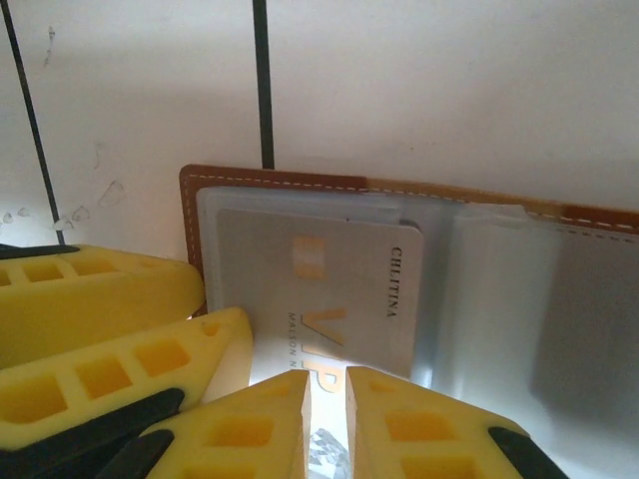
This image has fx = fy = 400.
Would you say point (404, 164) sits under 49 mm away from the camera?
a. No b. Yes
a
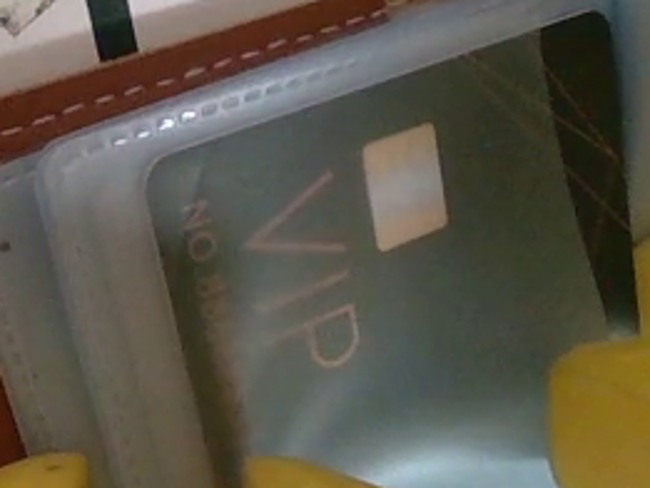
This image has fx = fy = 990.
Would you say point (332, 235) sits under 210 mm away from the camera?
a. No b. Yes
b
